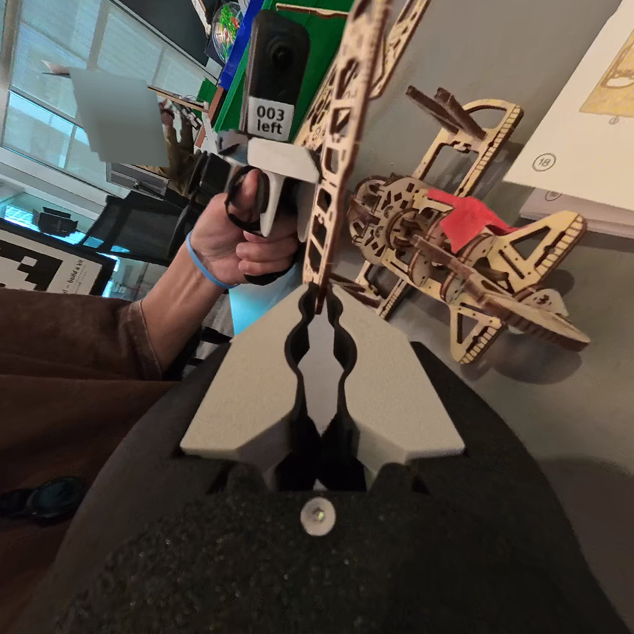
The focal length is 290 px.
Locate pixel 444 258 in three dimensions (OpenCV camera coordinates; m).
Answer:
(0.048, -0.022, 0.107)

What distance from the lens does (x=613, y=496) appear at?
0.08 metres

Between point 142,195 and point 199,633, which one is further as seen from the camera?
point 142,195

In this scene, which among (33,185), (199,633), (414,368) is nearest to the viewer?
(199,633)

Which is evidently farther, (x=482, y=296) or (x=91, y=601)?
(x=482, y=296)

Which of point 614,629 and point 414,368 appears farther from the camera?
point 414,368

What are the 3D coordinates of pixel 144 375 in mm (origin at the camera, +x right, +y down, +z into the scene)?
(-213, 72, 363)

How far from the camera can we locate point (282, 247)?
253mm

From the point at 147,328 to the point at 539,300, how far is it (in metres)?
0.39

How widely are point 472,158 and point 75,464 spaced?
1.231ft

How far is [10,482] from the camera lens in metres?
0.23

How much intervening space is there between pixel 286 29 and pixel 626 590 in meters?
0.33

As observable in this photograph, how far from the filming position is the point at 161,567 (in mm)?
45

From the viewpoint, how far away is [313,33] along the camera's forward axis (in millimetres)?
406

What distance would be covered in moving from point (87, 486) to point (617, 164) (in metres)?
0.37

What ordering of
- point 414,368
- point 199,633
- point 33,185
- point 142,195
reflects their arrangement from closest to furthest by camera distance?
point 199,633, point 414,368, point 142,195, point 33,185

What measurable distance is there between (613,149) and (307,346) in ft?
0.40

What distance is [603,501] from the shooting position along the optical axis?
83 mm

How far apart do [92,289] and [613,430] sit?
84.9 centimetres

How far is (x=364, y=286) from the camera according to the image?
18.8cm

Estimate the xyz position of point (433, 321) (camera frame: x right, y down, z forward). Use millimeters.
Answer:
(61, 2, 150)

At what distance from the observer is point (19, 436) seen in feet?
0.78

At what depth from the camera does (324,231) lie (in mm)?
135
